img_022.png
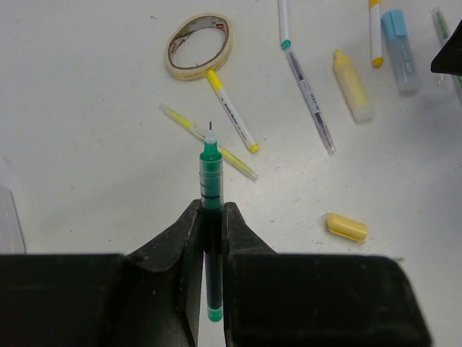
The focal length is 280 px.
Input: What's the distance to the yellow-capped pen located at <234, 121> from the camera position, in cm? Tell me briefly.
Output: Around 34.9 centimeters.
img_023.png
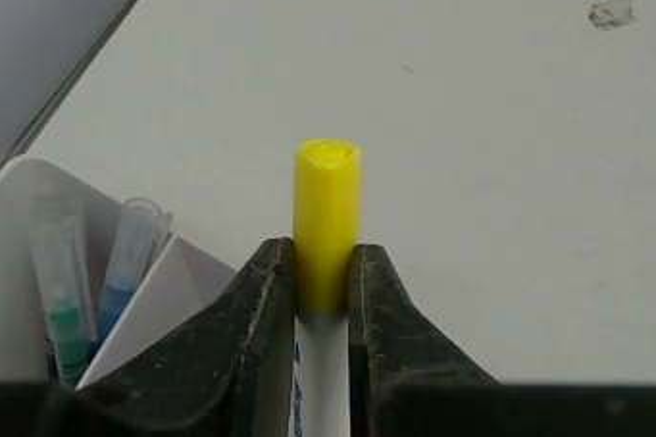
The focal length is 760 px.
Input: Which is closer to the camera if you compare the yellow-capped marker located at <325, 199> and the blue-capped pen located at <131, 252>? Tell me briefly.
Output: The yellow-capped marker is the nearer one.
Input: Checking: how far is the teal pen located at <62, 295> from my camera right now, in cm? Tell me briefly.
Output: About 23.1 centimeters.
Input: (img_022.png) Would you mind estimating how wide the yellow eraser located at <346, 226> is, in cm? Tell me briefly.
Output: Somewhere near 2.0 centimeters.
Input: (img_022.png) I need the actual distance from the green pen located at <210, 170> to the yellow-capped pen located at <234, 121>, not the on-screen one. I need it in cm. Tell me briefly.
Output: Just about 24.1 centimeters.
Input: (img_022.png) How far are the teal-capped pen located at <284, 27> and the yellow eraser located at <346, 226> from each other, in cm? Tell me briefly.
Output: Close to 27.0 centimeters.
